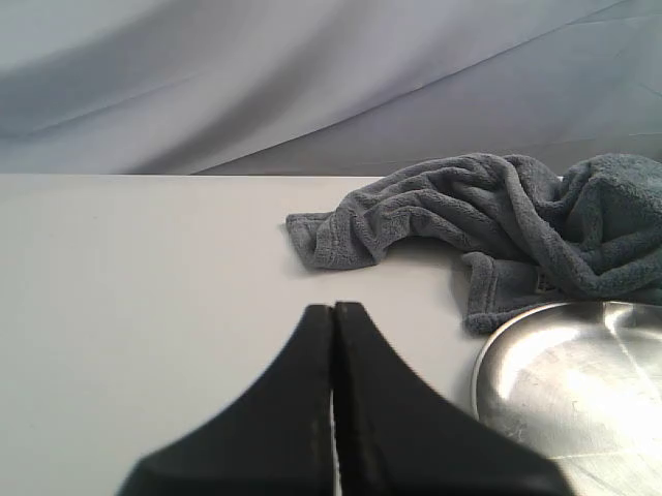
plate pixel:
(579, 388)
the towel near (497, 221) depth from viewpoint:
47 cm
